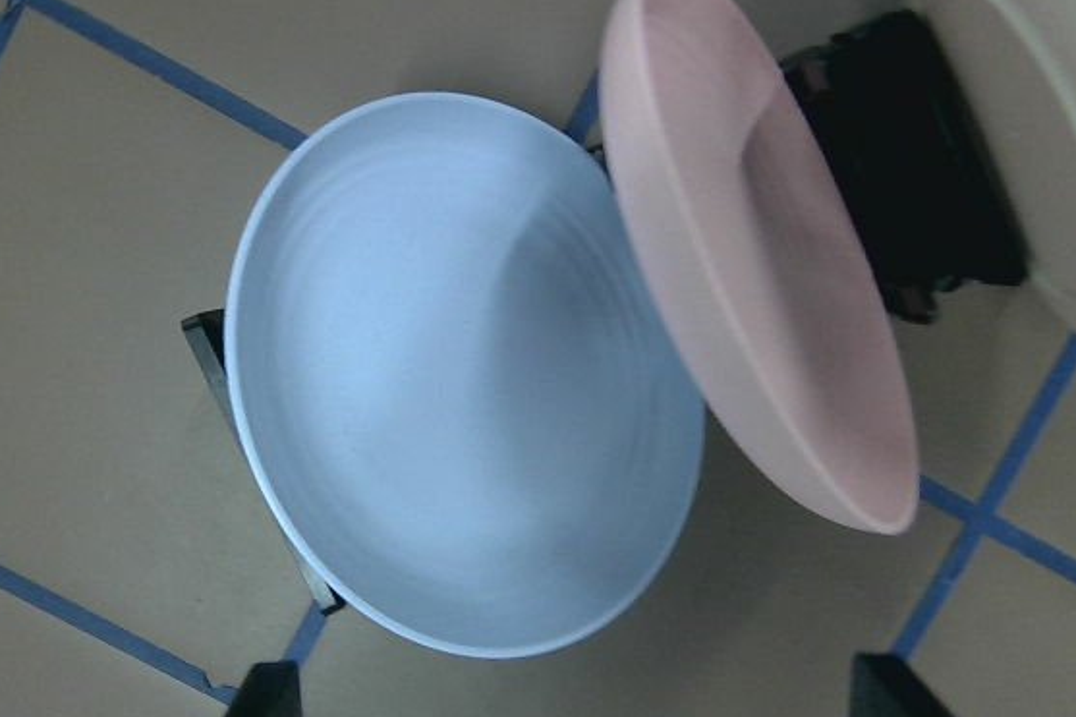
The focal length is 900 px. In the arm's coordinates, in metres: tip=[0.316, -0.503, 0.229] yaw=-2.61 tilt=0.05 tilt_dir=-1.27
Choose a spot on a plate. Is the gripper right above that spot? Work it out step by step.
Plate: pixel (456, 391)
Where the gripper would land: (529, 469)
Offset right in the image ≈ -0.029 m
Offset up in the image ≈ 0.031 m
Image right, in the arm's axes = (cos(yaw), sin(yaw)) = (cos(-2.61), sin(-2.61)) = (-0.862, -0.507)
Image up, in the arm's axes = (-sin(yaw), cos(yaw)) = (0.507, -0.862)
Move = offset right × image right + offset up × image up = -0.029 × (-0.862, -0.507) + 0.031 × (0.507, -0.862) = (0.041, -0.012) m
New position = tip + move = (0.316, -0.503) + (0.041, -0.012) = (0.357, -0.515) m
Distance to move = √(0.041² + (-0.012)²) = 0.043 m
Lined up (within 0.02 m)? 0.043 ≥ 0.02, so no
